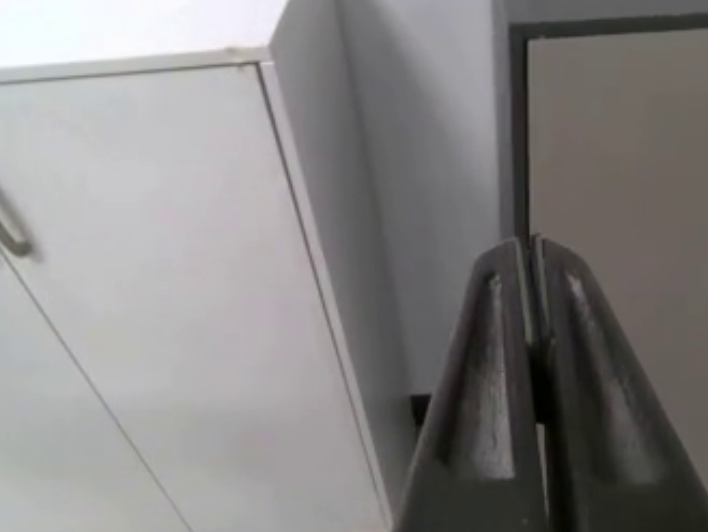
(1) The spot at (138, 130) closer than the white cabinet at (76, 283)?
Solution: yep
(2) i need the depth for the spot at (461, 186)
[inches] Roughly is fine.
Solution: 41 in, roughly.
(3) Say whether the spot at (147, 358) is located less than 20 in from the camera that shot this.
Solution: nope
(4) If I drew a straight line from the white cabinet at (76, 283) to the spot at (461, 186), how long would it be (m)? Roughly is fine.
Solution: It's about 0.53 m.
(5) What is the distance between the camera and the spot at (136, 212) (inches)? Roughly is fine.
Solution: Maybe 28 in.
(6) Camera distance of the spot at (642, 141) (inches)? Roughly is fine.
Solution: It's roughly 24 in from the lens.
